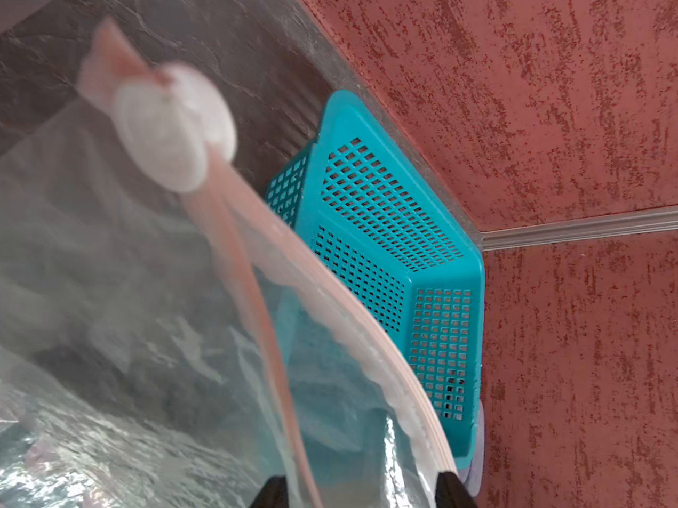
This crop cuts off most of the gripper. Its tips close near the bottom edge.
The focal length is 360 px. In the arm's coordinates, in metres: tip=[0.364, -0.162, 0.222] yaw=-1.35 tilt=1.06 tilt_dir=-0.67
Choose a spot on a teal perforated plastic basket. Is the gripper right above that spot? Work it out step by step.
Teal perforated plastic basket: pixel (350, 193)
Going straight down, the gripper lands at: (81, 400)
Gap right in the image ≈ 0.205 m
Gap up in the image ≈ 0.171 m
Image right, in the arm's axes = (cos(yaw), sin(yaw)) = (cos(-1.35), sin(-1.35)) = (0.219, -0.976)
Image up, in the arm's axes = (-sin(yaw), cos(yaw)) = (0.976, 0.219)
Move = gap right · image right + gap up · image up = 0.205 · (0.219, -0.976) + 0.171 · (0.976, 0.219) = (0.212, -0.163) m
Target = tip + move = (0.364, -0.162) + (0.212, -0.163) = (0.576, -0.325) m
Length of the move = √(0.212² + (-0.163)²) = 0.267 m
Lined up (within 0.02 m)? 0.267 ≥ 0.02, so no
